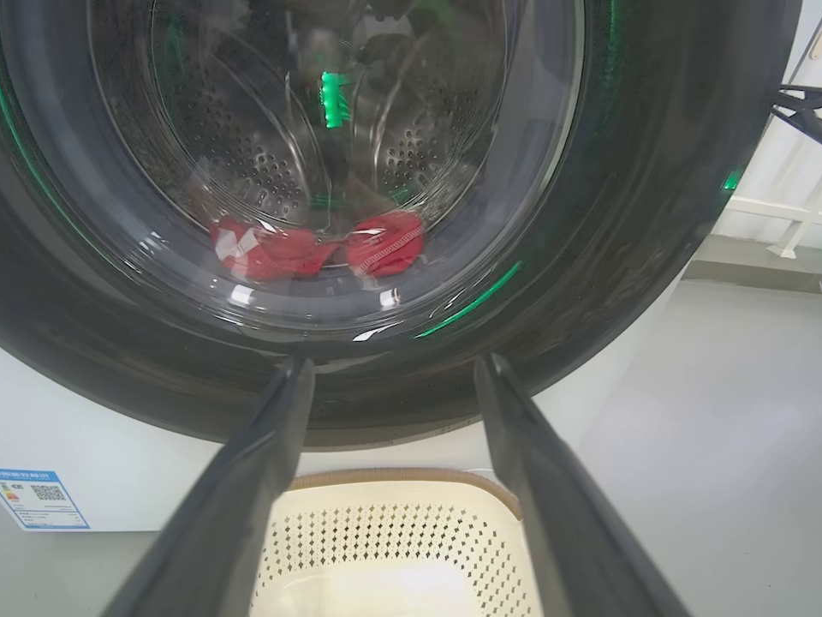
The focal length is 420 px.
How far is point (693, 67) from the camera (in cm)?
22.1
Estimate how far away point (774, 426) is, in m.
0.883
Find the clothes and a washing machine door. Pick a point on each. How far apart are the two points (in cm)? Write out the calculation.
Clothes: at (386, 245), depth ≈ 36.2 cm
Washing machine door: at (616, 258), depth ≈ 29.2 cm
Gap across the image ≈ 16.5 cm
Depth gap = 36.2 - 29.2 = 7.0 cm
Total distance = √(gap across the image² + depth gap²) = √(16.5² + 7.0²) = 17.9 cm
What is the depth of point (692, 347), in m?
1.075
